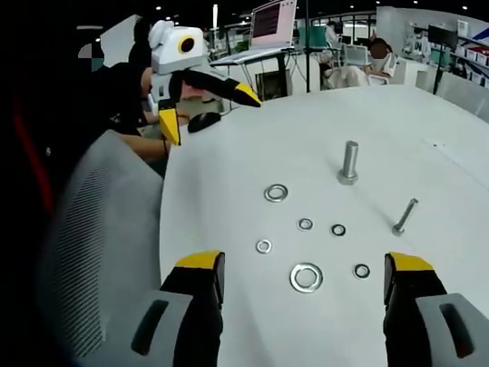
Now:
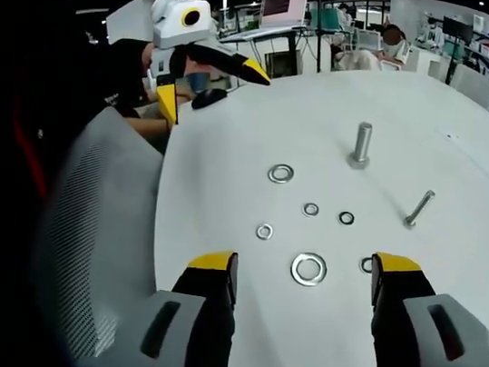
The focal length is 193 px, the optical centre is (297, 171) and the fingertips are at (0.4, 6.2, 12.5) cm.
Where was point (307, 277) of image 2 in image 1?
[305, 285]
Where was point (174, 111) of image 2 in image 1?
[176, 131]
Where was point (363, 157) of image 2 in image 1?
[351, 173]
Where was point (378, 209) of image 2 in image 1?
[368, 220]
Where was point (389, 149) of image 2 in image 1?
[377, 163]
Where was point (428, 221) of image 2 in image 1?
[416, 228]
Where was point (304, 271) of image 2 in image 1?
[302, 279]
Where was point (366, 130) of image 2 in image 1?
[352, 148]
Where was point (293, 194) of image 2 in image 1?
[288, 211]
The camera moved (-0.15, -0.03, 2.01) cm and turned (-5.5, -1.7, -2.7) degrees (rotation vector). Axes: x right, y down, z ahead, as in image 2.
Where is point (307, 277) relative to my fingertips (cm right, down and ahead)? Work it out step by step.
Match in image 1: (305, 285)
Lens distortion: too large to triangulate
Estimated depth ≈ 16.4 cm
Right of the camera ≈ 0.9 cm
Down from the camera ≈ 10.2 cm
From the fingertips = (right, down, depth) - fingertips = (0.9, 10.2, 16.4) - (0.4, 6.2, 12.5) = (0.5, 4.0, 3.9) cm
Would the fingertips close on that exact spot? no
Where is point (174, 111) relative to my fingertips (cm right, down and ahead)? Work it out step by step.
Match in image 1: (176, 131)
Lens distortion: too large to triangulate
Estimated depth ≈ 18.7 cm
Right of the camera ≈ -14.6 cm
Down from the camera ≈ -7.2 cm
From the fingertips = (right, down, depth) - fingertips = (-14.6, -7.2, 18.7) - (0.4, 6.2, 12.5) = (-15.0, -13.4, 6.2) cm
Would the fingertips close on that exact spot? no
